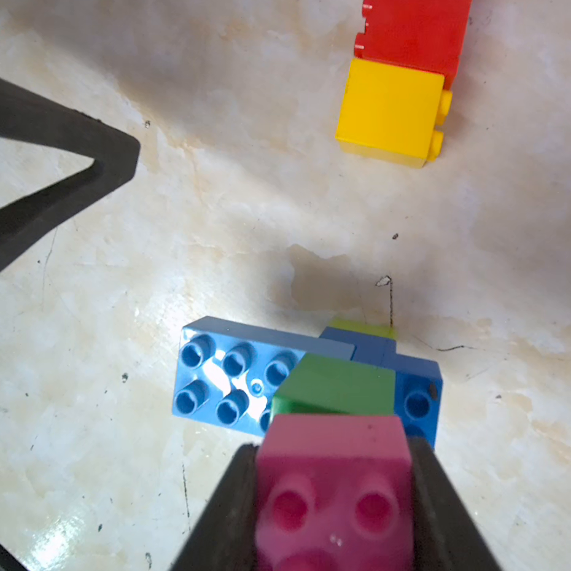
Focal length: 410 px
Which side of centre, right or left, is the only one the square yellow plastic brick located at (396, 101) is present in?
a. left b. right
=> b.
Would the lens need a shorter focus distance for the pink studded plastic brick located at (331, 462) than for the square yellow plastic brick located at (396, 101)?
a. yes b. no
=> a.
Moving at the same steady speed straight from the camera, which could the gripper reach last, the pink studded plastic brick located at (331, 462) or the square yellow plastic brick located at (396, 101)?
a. the pink studded plastic brick b. the square yellow plastic brick
=> b.
